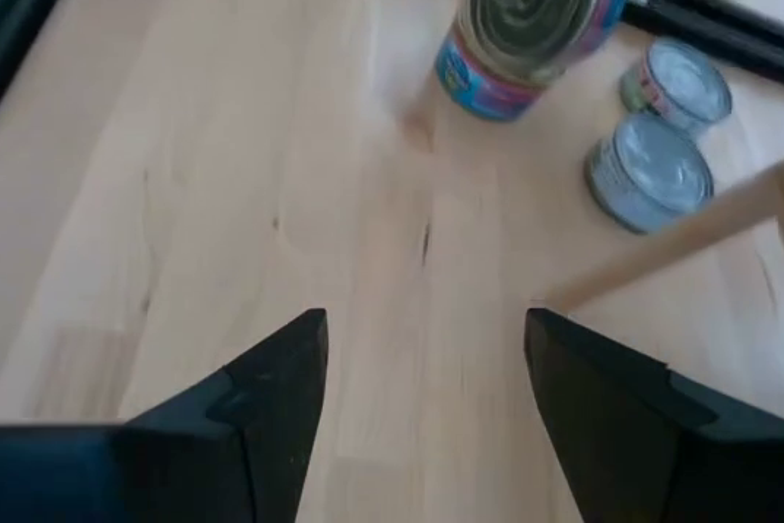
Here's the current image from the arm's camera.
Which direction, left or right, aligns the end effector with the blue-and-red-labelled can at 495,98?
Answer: Right
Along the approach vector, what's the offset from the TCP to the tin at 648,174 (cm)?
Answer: 22.4 centimeters
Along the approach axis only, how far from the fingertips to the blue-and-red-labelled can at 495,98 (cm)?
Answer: 24.3 centimeters
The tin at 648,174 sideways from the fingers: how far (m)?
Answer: Right: 0.172 meters
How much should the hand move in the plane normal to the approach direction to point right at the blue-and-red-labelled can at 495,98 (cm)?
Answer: Right: 6.8 centimeters, then up: 4.6 centimeters
